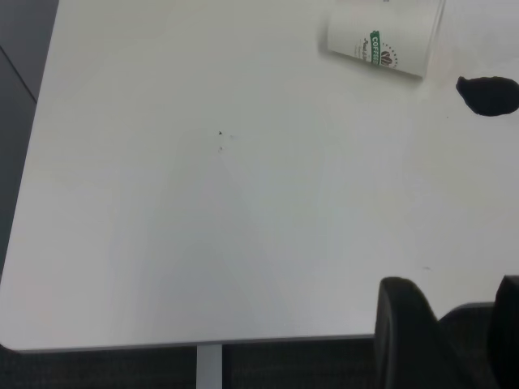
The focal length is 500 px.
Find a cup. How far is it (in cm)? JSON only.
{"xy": [381, 41], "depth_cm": 57.3}
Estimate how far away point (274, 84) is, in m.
0.599
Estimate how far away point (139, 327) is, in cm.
47.0
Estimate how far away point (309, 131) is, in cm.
56.7
